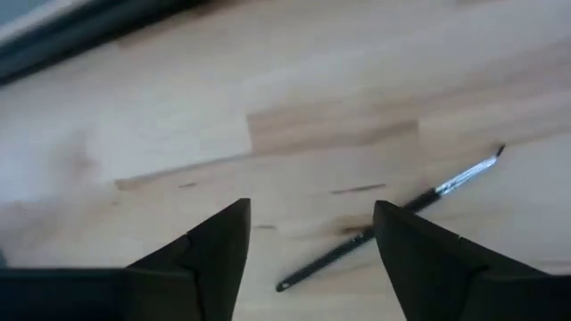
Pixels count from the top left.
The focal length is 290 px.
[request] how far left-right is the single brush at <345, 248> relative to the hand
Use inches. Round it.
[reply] 1 in to the right
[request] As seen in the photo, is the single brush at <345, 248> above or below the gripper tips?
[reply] below
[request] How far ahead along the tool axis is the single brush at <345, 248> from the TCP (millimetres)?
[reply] about 39 mm
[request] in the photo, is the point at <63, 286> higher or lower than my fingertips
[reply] lower
